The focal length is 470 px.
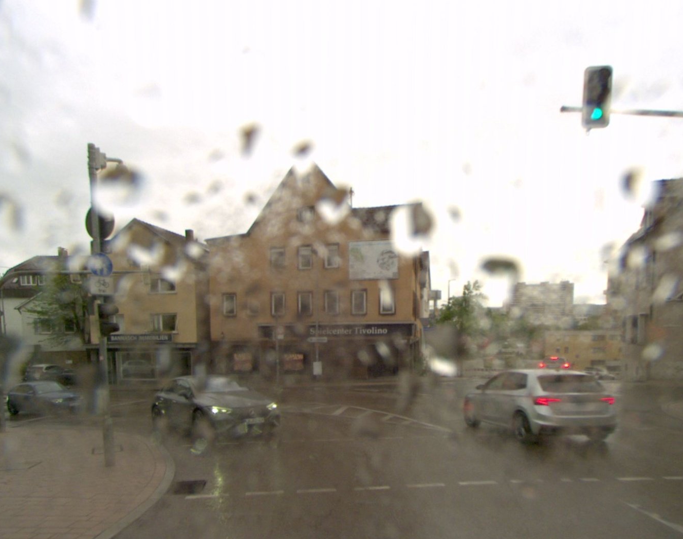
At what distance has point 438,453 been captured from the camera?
8.40m

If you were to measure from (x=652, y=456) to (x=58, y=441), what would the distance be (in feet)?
44.2

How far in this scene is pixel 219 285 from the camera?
3175 cm

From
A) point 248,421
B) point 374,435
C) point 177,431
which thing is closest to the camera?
point 248,421

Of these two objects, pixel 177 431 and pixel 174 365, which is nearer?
pixel 177 431

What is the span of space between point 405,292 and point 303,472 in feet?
74.4

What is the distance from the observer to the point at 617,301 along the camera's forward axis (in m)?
31.6

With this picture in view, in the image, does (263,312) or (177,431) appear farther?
(263,312)

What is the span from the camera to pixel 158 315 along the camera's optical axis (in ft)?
108

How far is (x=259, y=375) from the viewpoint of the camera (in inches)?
1209

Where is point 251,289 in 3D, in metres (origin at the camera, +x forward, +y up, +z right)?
(31.20, -1.38, -6.03)

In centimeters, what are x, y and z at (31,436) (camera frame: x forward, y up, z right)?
(1351, -512, -968)

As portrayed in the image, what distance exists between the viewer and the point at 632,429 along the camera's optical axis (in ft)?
24.5

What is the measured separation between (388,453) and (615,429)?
12.7 feet

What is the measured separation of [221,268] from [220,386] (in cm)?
2018

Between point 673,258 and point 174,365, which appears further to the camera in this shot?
point 174,365

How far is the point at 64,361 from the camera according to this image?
42.4 meters

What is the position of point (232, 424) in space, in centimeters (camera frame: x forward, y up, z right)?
(984, -340, -244)

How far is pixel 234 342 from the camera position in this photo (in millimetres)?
31158

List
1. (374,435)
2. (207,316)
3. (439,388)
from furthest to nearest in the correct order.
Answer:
(207,316)
(439,388)
(374,435)

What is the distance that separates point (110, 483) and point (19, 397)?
56.9 feet

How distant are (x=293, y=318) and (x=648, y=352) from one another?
20.7 metres

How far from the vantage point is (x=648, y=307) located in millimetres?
26942
